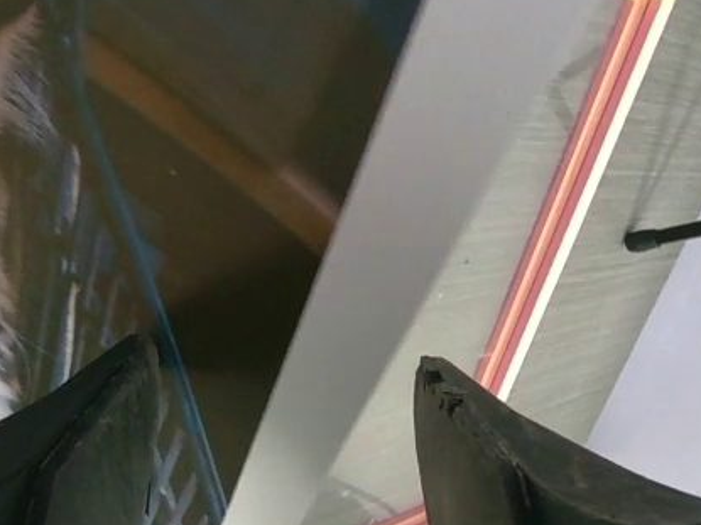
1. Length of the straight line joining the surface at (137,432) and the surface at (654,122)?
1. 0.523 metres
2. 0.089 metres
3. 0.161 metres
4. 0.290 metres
1
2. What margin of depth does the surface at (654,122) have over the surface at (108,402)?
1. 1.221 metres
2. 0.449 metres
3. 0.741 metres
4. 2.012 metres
2
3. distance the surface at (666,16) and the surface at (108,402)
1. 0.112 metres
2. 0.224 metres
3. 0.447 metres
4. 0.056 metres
3
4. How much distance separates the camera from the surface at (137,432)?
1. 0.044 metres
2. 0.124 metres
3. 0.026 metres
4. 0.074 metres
2
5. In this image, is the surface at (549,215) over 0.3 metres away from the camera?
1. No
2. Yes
2
